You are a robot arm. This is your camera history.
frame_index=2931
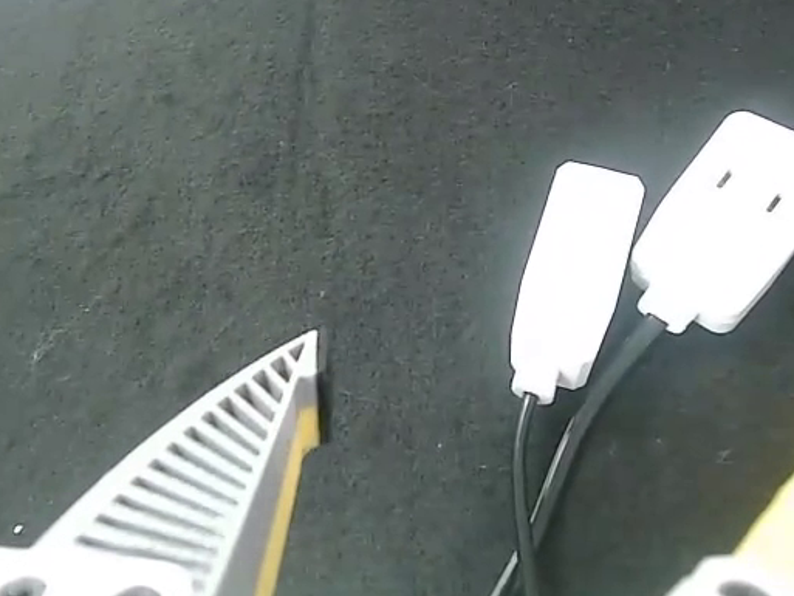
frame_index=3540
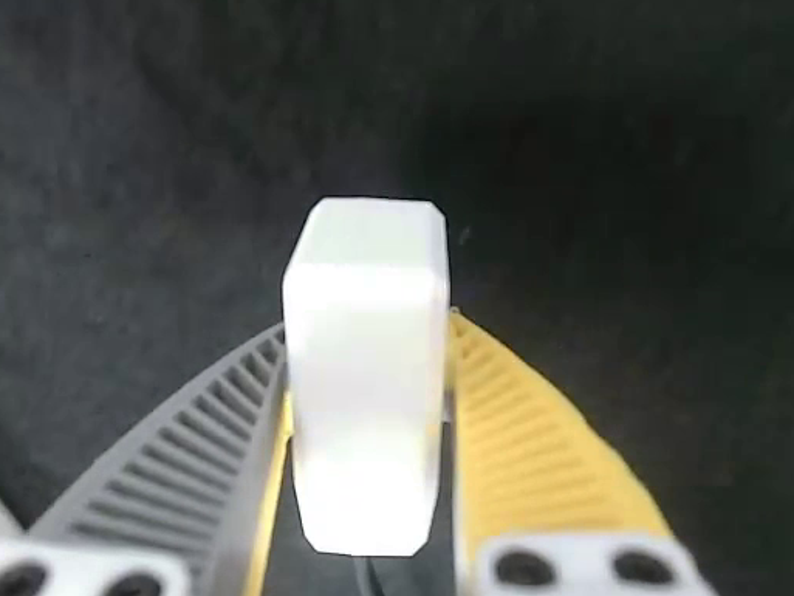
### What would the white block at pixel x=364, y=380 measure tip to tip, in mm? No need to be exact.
59mm.

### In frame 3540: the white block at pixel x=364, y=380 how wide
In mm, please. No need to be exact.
24mm.

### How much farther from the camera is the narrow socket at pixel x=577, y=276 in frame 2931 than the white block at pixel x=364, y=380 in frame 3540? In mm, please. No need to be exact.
63mm.

